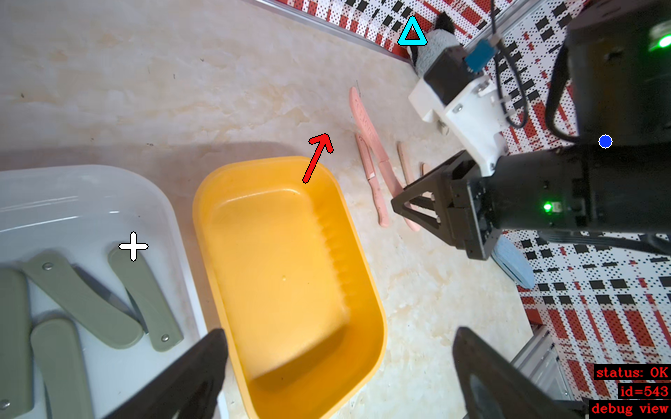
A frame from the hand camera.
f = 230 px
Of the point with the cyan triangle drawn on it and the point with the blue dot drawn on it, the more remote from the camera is the point with the cyan triangle drawn on it.
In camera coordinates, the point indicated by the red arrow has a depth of 15.6 inches.
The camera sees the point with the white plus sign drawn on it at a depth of 8.8 inches.
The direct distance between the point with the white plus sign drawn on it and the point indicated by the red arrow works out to 11.3 inches.
